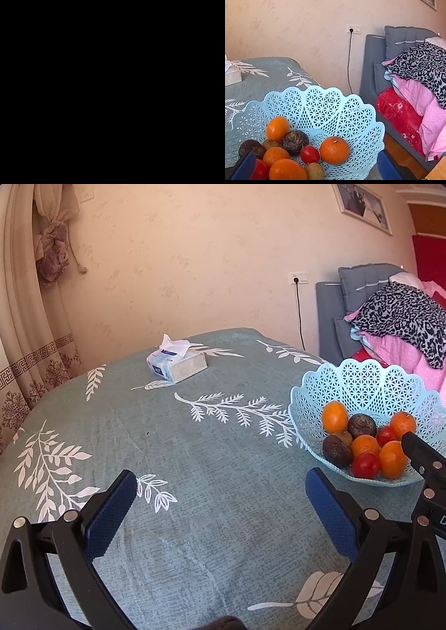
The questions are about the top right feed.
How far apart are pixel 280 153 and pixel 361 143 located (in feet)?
0.356

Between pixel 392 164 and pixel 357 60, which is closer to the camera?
pixel 392 164

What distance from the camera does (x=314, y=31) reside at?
1.282 metres

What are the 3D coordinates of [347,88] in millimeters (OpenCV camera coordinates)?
(132, -15, 1688)

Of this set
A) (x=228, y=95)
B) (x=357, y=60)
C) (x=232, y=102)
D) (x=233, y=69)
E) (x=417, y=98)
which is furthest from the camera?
(x=357, y=60)

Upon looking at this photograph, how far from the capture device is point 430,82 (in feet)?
3.213

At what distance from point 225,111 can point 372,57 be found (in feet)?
4.808

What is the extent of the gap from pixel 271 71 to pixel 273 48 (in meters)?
0.756

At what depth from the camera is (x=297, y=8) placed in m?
1.136

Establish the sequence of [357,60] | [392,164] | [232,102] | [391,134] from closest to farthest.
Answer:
[392,164]
[232,102]
[391,134]
[357,60]

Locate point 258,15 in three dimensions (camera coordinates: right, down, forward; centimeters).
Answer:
(-58.9, -62.7, 100.5)

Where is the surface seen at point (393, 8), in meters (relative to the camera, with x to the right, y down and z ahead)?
(0.737, -1.006, 1.574)

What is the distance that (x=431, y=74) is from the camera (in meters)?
1.000

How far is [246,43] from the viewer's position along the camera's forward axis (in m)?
1.040

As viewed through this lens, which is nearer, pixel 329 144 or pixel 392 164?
pixel 392 164

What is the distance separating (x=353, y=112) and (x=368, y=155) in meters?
0.089

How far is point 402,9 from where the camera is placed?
163.5cm

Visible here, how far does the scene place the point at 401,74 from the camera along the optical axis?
1.298 metres

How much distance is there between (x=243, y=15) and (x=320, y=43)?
0.732 metres

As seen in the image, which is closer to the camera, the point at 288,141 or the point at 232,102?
the point at 288,141

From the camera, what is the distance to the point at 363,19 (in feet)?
4.785

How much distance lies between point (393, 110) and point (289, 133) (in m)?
1.234

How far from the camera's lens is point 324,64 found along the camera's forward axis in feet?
4.732
